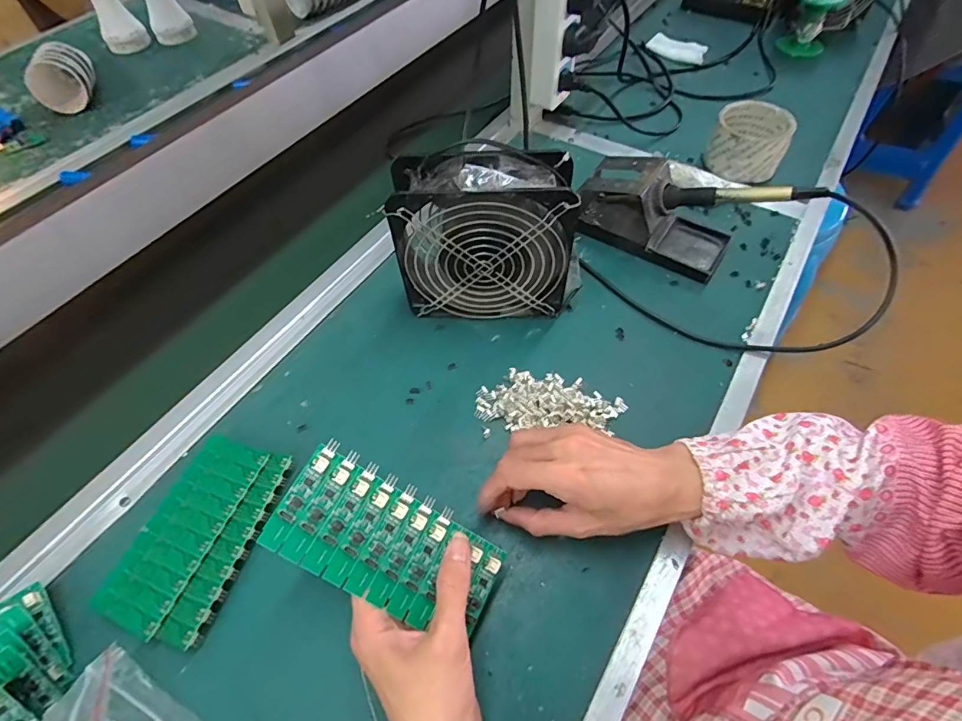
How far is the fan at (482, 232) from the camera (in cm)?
41.5
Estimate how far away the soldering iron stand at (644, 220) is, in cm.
49.0
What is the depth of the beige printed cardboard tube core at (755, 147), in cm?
56.1
